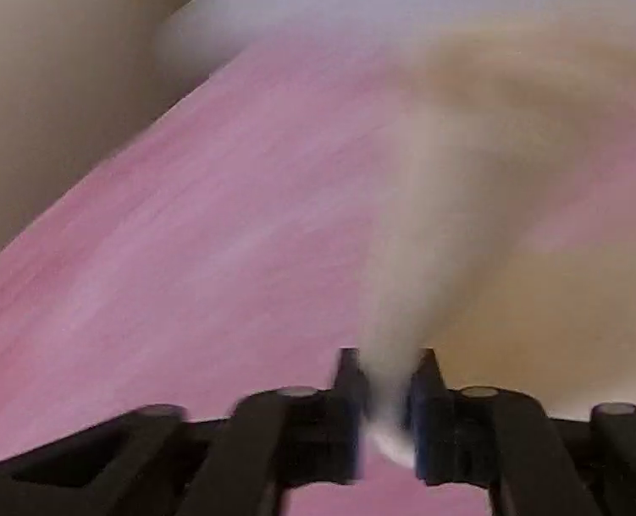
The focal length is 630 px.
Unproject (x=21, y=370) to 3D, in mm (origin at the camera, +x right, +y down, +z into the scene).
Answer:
(-246, 94, 483)

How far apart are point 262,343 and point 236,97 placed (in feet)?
1.409

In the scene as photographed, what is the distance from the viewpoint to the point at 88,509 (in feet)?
0.225

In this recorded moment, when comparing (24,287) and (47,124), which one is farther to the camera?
(47,124)

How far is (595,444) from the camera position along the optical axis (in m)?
0.087

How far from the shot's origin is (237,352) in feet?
1.452

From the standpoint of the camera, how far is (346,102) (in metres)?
0.683

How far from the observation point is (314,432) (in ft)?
0.342

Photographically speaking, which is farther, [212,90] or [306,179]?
[212,90]

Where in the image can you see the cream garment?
(433, 222)

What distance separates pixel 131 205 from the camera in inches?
25.46

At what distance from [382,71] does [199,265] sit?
33.5cm

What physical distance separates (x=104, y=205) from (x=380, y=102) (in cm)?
31.6

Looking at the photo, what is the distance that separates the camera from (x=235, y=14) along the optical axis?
914 millimetres

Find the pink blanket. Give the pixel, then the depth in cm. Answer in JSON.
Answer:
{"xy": [144, 282], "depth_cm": 53.6}

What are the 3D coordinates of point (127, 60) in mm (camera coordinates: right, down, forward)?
(-486, -486, 1497)

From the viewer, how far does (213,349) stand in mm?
450

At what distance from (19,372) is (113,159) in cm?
34.2

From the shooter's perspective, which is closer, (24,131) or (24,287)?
(24,287)
